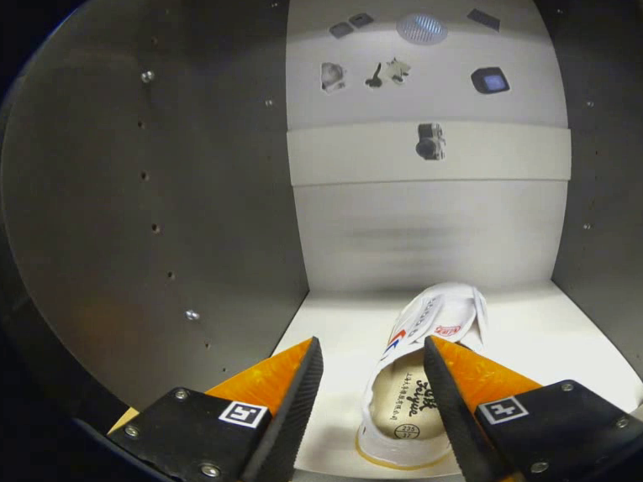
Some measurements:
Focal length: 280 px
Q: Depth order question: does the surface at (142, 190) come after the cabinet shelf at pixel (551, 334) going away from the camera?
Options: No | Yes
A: No
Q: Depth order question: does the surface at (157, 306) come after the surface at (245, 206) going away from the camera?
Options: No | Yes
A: No
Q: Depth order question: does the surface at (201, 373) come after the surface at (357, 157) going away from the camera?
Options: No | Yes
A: No
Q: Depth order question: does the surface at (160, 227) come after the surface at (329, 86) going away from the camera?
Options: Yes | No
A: No
